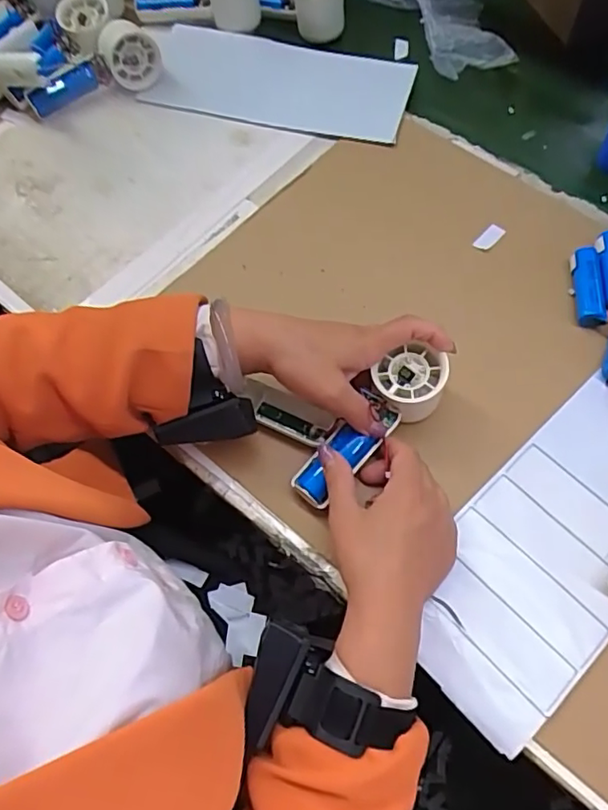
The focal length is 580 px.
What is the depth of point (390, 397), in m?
0.42
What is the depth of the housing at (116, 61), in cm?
62.3
